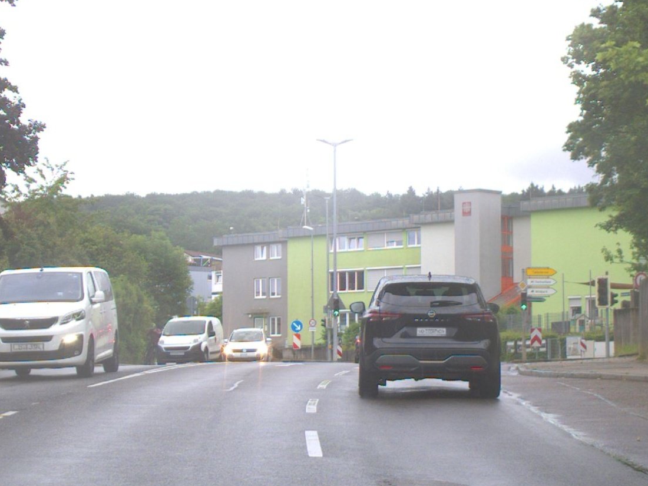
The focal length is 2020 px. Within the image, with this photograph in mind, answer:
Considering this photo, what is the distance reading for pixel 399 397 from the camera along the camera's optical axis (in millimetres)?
25292

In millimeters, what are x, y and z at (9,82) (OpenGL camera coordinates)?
(-8680, 4392, -55516)

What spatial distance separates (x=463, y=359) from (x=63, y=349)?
9.78 meters

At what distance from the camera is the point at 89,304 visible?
33578 millimetres

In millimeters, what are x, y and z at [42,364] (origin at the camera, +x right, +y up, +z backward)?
(-4642, -1988, -33112)

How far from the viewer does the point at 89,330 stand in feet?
109

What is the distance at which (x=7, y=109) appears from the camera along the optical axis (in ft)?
174

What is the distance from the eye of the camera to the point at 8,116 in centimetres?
5304

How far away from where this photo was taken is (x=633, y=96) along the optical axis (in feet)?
134

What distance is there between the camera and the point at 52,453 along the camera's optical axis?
16282mm

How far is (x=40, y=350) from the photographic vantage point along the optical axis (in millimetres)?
33003

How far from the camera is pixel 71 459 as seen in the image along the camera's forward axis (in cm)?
1578

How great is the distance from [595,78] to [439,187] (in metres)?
21.2

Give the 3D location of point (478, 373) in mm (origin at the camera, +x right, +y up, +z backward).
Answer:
(1918, -1616, -25242)
